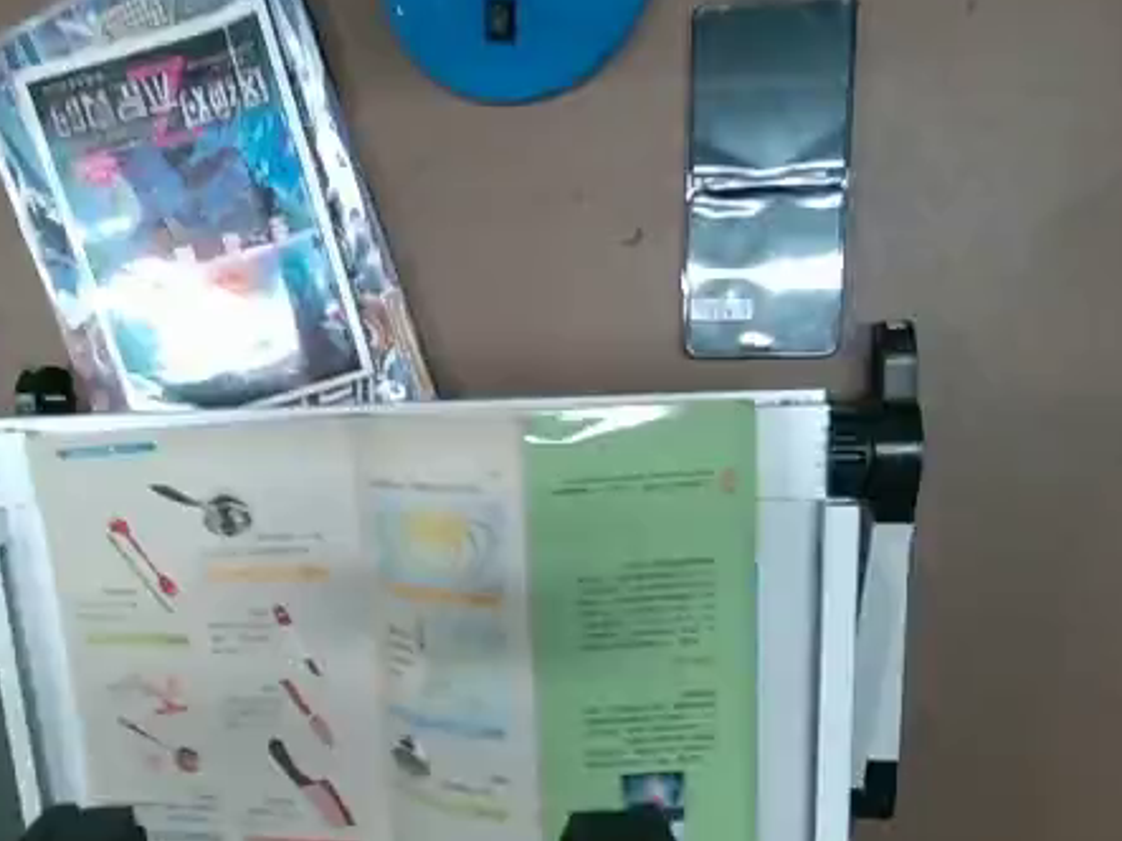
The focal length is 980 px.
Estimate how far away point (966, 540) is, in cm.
48.8
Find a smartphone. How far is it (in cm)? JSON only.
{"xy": [773, 56], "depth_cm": 46.1}
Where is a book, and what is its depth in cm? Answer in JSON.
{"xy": [373, 644], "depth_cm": 44.9}
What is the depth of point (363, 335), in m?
0.54
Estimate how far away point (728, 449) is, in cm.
37.7
